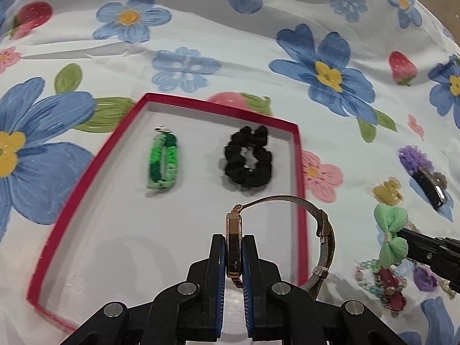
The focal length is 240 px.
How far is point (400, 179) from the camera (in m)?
0.34
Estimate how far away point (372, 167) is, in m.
0.34
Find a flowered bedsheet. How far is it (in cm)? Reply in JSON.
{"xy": [237, 15], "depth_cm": 39.3}
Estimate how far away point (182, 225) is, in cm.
21.8
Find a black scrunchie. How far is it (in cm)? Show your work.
Position in the image: (242, 175)
Edge pixels: (225, 157), (272, 156)
Size in the image = √((272 − 225)² + (157 − 156)²) = 47 px
True size ≈ 5.3 cm
Distance from the camera = focal length × true size / size in the image = 240 × 5.3 / 47 = 27.1 cm
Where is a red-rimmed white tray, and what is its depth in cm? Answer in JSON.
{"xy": [123, 242], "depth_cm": 19.3}
